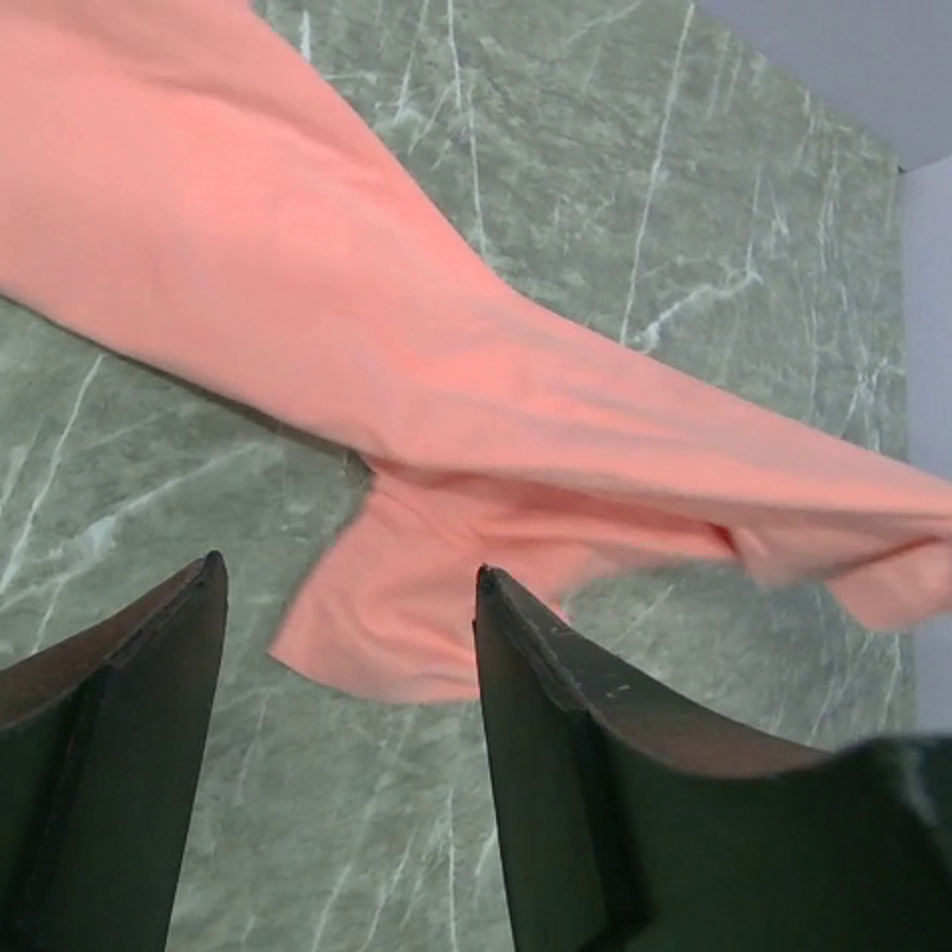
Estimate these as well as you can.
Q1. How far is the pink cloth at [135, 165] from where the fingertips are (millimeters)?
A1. 256 millimetres

